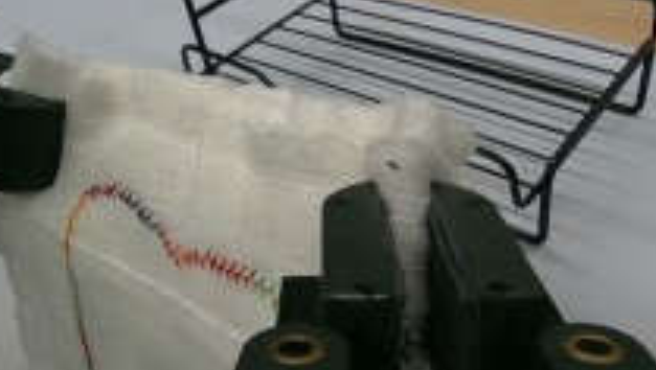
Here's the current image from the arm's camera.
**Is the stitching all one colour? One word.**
No

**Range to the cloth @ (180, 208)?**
139 mm.

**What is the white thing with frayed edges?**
It is a piece of cloth with coloured stitching on it.

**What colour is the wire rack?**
The wire rack is black.

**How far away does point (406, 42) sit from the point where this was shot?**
That's 432 mm.

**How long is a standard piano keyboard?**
A standard 88-key piano keyboard is about 1.2 metres long.

